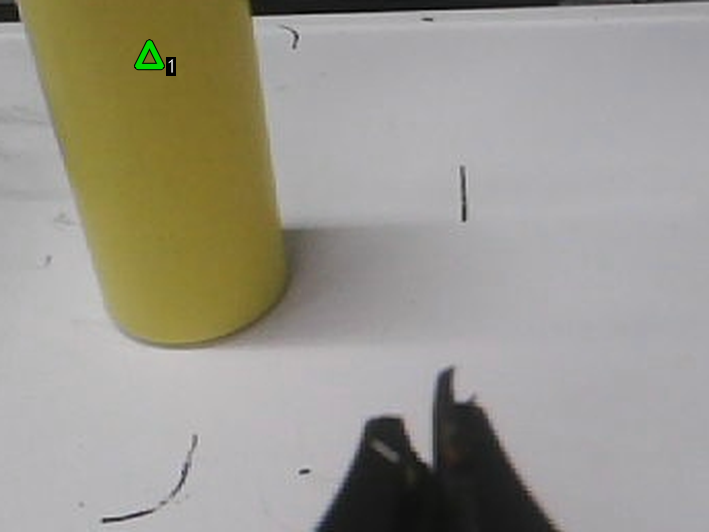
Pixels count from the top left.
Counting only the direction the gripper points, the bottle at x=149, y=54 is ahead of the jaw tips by 6.7 in.
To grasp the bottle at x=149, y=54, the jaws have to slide left.
